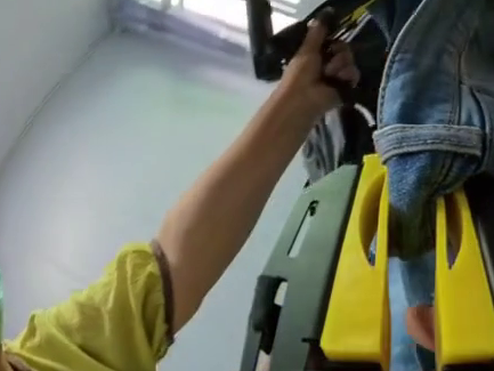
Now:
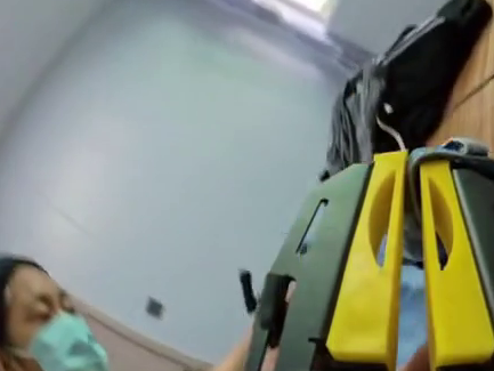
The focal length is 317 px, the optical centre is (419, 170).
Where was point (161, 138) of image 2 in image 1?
[143, 177]
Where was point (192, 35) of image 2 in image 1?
[164, 77]
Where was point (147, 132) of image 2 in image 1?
[129, 173]
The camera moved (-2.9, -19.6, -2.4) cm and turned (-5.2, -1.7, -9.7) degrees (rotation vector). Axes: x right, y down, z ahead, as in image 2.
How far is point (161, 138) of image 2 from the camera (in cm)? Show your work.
Match in image 1: (143, 177)
Lens distortion: too large to triangulate
Depth ≈ 170.2 cm
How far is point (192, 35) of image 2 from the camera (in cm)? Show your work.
Match in image 1: (164, 77)
Lens distortion: too large to triangulate
Depth ≈ 199.7 cm
